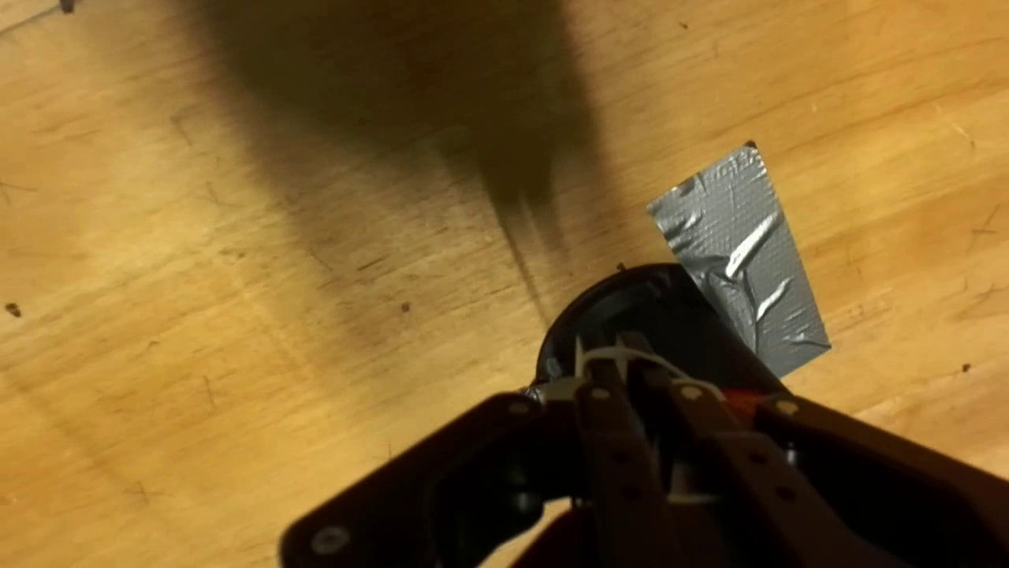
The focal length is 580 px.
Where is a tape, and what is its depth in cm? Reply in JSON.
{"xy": [749, 260], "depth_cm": 25.8}
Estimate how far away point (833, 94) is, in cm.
22.9
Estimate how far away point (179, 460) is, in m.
0.263
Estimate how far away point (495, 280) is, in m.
0.245
